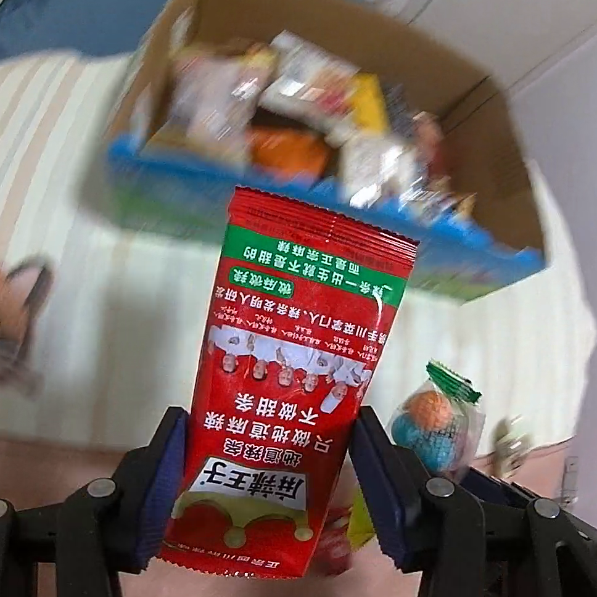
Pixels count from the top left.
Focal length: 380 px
Tell me which of the striped blanket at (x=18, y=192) and the red snack packet sits nearer to the lens.
A. the striped blanket
B. the red snack packet

B

Teleop here, how wide is the red snack packet so I can set the jaws?
A. 17 centimeters
B. 11 centimeters
C. 7 centimeters
D. 5 centimeters

D

